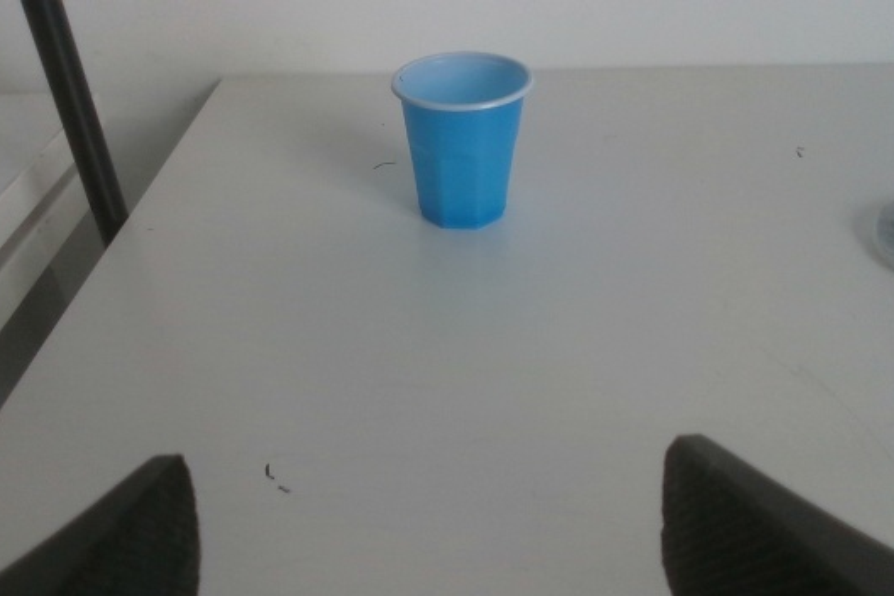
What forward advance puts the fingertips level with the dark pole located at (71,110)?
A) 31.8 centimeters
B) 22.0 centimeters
A

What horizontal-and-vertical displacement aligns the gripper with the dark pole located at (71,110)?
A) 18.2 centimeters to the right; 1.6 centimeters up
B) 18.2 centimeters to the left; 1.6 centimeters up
B

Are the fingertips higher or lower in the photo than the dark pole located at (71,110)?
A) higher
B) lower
B

